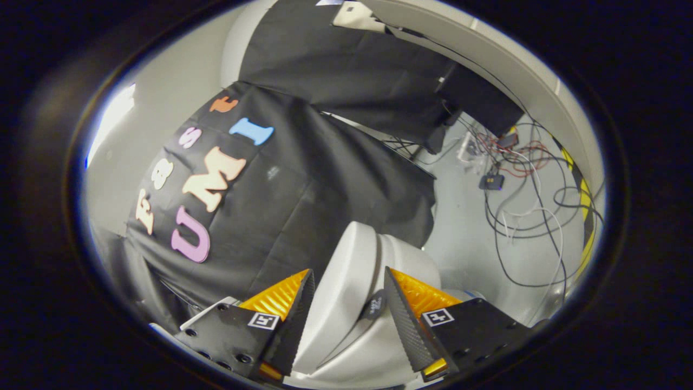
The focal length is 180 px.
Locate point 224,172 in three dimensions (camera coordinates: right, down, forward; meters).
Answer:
(-0.628, -0.170, 0.716)

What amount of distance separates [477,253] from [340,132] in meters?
0.890

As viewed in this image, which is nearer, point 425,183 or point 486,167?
point 486,167

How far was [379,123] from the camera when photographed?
3.187ft

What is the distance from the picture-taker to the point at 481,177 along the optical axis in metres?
0.532

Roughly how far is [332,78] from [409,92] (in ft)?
1.471

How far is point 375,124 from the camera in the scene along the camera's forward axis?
0.980 m

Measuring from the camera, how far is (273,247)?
0.704 m

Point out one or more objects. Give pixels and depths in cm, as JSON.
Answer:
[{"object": "grey floor", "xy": [465, 238], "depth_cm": 52.5}]

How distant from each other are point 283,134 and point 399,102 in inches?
26.41

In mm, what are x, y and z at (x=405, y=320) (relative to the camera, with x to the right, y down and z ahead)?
(31, 75, 73)

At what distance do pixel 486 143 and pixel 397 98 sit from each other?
0.574 metres

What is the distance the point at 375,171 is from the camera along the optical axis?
0.878 m

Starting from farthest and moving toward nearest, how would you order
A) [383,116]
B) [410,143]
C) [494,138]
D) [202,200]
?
1. [410,143]
2. [383,116]
3. [202,200]
4. [494,138]

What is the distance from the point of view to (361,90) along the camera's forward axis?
806 millimetres

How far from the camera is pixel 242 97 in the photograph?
82.4cm

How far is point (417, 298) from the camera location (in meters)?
0.090

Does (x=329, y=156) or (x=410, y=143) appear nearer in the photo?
(x=329, y=156)
